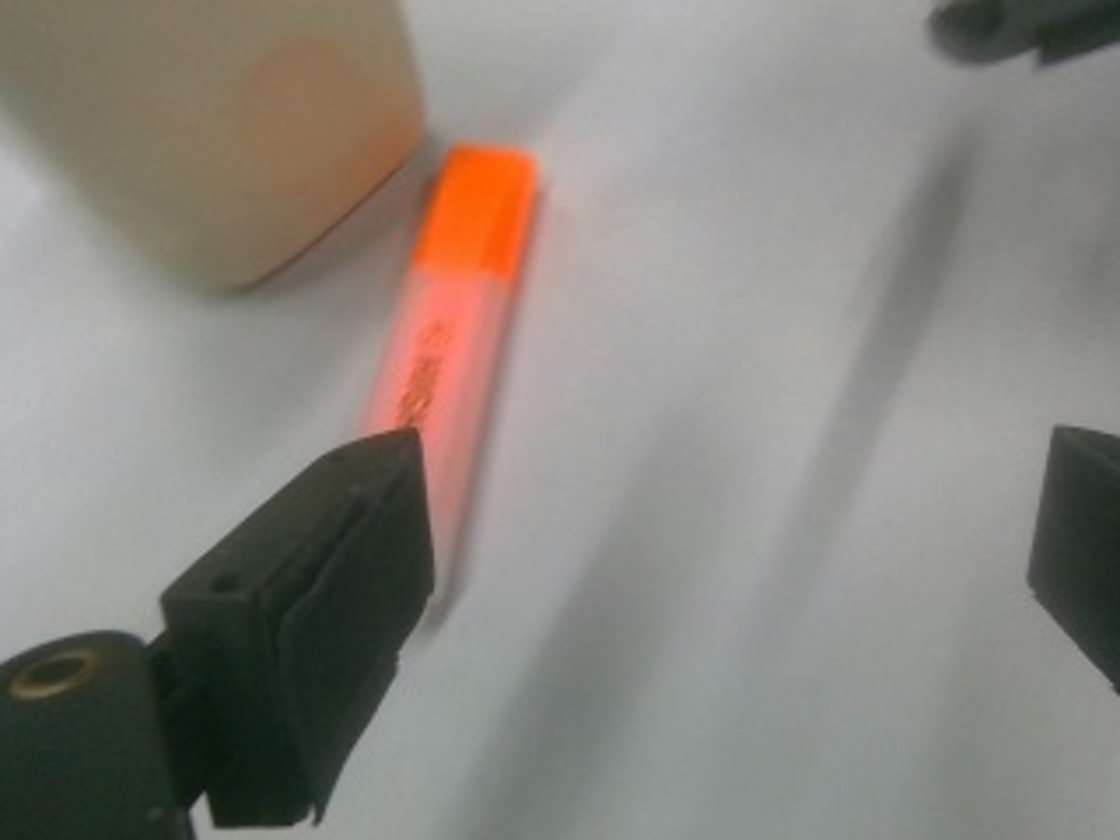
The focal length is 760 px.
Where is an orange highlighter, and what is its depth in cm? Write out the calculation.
Position in the image: (432, 383)
Endpoints: (385, 356), (491, 379)
Size in pixels = √((491 - 385)² + (379 - 356)²) = 108 px
Physical size ≈ 2.3 cm
Depth = focal length · physical size / size in pixels = 760 · 2.3 / 108 = 16.2 cm
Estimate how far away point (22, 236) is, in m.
0.188
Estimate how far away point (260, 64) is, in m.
0.144
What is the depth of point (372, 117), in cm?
17.7
